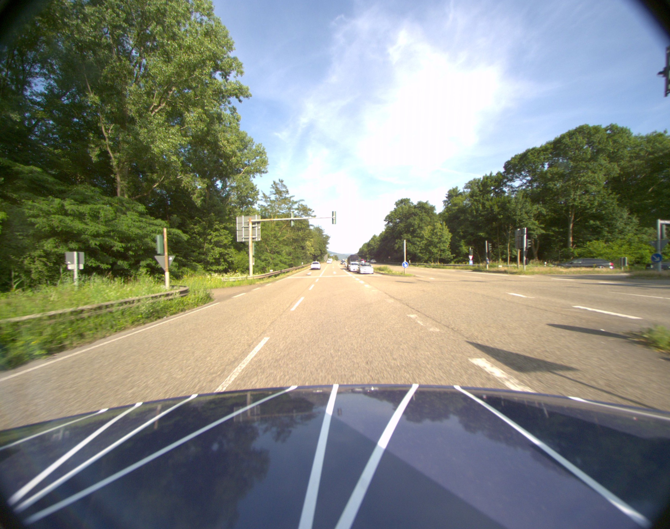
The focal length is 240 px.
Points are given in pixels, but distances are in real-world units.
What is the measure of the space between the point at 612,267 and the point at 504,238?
113 feet

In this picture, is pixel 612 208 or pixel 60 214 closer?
pixel 60 214

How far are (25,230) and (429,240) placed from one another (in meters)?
55.9

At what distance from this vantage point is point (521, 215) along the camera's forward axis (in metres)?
42.5

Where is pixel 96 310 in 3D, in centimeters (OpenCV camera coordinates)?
(-572, 103, 561)

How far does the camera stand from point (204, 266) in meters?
34.8

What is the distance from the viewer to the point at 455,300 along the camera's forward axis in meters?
9.25

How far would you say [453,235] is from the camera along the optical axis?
6092 cm

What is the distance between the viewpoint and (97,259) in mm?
21238

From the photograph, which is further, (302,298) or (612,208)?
(612,208)

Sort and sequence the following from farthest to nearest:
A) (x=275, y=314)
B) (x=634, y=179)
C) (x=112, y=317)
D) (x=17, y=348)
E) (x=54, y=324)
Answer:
(x=634, y=179) > (x=275, y=314) > (x=112, y=317) > (x=54, y=324) > (x=17, y=348)

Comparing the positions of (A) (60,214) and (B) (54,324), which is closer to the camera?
(B) (54,324)

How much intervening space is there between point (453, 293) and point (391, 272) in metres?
15.8

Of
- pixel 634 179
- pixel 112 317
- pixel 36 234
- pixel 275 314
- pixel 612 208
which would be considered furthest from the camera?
pixel 634 179

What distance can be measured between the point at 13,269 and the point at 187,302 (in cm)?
1487

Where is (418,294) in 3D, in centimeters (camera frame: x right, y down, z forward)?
(384, 128, 1100)

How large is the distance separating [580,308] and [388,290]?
723 centimetres

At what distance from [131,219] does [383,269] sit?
87.0 feet

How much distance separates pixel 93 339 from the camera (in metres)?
5.42

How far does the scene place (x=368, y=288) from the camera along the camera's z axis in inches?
546

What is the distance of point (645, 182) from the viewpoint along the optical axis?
42.7 metres

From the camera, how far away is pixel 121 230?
62.3 feet

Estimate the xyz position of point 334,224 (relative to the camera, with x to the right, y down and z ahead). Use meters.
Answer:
(-0.12, -3.71, 20.55)
